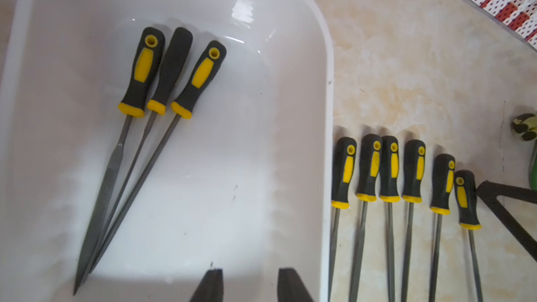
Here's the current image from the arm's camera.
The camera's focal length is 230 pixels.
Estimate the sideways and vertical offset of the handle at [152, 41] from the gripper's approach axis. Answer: left 70 millimetres and up 78 millimetres
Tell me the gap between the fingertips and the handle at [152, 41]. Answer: 160 millimetres
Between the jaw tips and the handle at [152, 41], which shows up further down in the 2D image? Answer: the jaw tips
